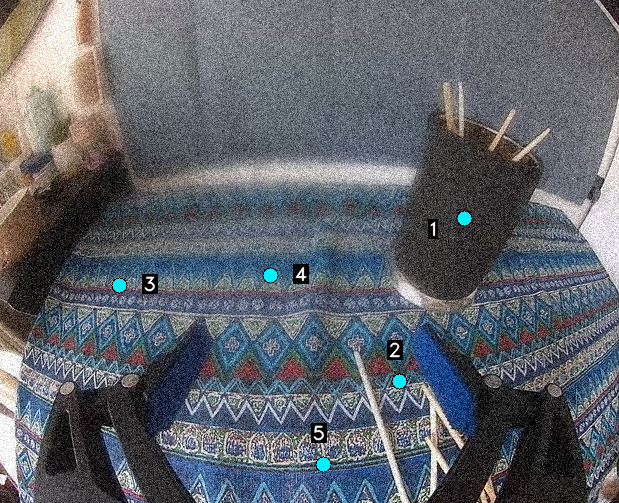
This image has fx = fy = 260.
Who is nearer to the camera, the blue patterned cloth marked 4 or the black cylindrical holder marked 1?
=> the black cylindrical holder
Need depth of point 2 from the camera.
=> around 18.4 cm
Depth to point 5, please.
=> around 13.9 cm
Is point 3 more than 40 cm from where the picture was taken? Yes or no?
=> no
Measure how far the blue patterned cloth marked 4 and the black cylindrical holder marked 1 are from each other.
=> around 19.0 cm
